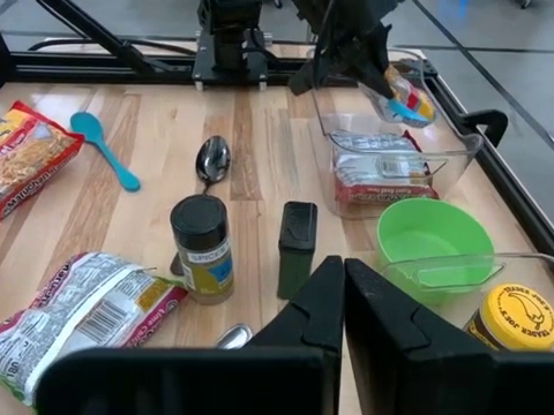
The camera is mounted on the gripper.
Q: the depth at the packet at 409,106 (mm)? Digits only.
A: 456
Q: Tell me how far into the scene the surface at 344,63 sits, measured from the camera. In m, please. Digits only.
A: 0.425
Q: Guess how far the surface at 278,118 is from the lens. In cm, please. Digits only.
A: 60.1
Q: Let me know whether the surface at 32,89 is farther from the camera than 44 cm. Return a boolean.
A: True
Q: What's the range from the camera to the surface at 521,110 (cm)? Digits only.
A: 239.7
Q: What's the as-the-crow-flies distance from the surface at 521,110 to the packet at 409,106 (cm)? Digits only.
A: 250.6
